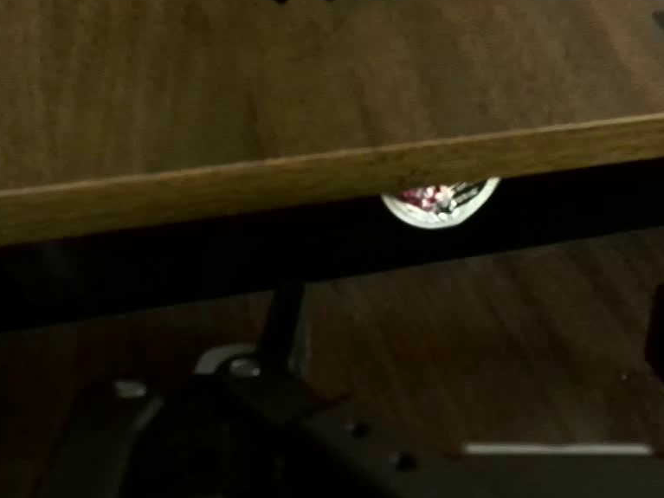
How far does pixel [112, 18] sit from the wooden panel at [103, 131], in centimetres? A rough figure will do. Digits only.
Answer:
3
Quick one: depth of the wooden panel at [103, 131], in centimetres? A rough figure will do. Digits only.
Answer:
12
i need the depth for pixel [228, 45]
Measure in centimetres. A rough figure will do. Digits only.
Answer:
14
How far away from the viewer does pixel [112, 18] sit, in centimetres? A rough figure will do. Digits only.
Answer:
13
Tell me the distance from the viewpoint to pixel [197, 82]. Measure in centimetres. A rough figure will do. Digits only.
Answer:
13
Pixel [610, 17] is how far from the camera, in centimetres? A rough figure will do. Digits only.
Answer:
15
